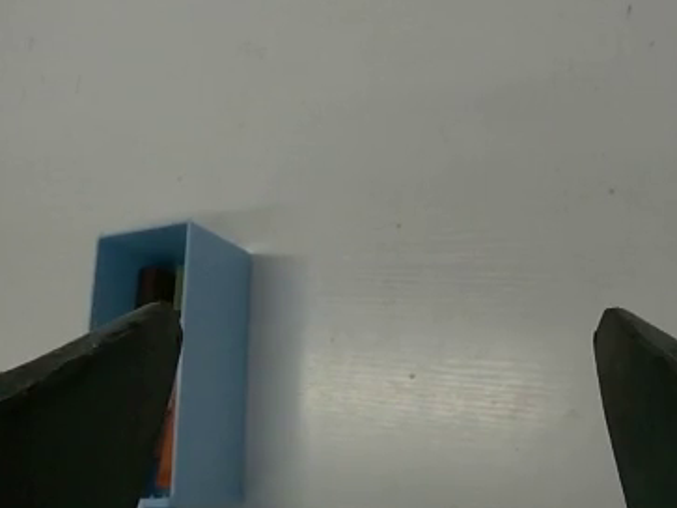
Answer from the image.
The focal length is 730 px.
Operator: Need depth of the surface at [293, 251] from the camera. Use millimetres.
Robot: 501 mm or so.
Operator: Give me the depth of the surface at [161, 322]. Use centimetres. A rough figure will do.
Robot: Its depth is about 15 cm.
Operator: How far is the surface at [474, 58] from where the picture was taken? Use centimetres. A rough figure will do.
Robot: Its depth is about 48 cm.
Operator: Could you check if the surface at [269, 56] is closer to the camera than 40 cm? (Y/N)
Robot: N
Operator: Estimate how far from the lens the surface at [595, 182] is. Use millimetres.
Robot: About 421 mm.
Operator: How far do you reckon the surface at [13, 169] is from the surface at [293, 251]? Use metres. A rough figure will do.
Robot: It comes to 0.29 m.
